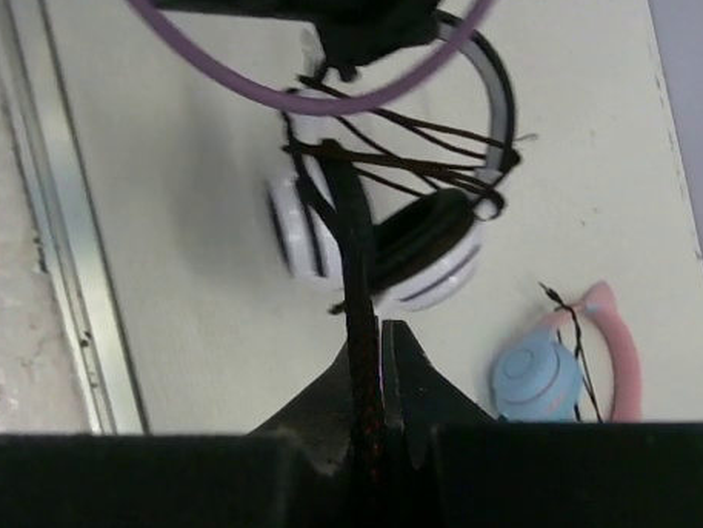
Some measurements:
Prompt: Okay, the spot at (45, 187) versus the spot at (269, 114): which one's closer to the camera?
Response: The spot at (45, 187)

Prompt: What's the depth of the spot at (251, 439) in this frame, in centimetres?
Response: 3.5 centimetres

Prompt: The spot at (245, 297): more than 20 centimetres from the lens or not?
Response: Yes

Prompt: Which has the larger depth value, the spot at (516, 264) or the spot at (99, 328)?
Response: The spot at (516, 264)

Prompt: How far from the camera would you say the spot at (697, 142) is, in centimetres?
Response: 72.7 centimetres

Prompt: The spot at (99, 328) is how far from the spot at (251, 439), in centimetres?
Response: 44.3 centimetres

